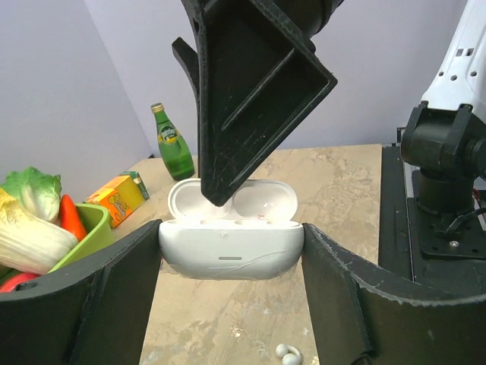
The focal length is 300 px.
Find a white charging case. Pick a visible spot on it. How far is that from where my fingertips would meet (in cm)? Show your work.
Where the fingertips would meet: pixel (231, 234), depth ~ 14.8 cm
White charging case: pixel (244, 239), depth ~ 12.6 cm
Ahead = object depth - fingertip depth = 12.6 - 14.8 = -2.2 cm
Right of the fingertips ~ 0.7 cm
Down from the fingertips ~ -0.1 cm
Straight-line distance = sqrt(ahead**2 + right**2 + down**2) = sqrt((-2.2)**2 + 0.7**2 + (-0.1)**2) = 2.3 cm
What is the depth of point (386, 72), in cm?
60.4
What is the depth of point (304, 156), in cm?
67.8
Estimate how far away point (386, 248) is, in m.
0.40
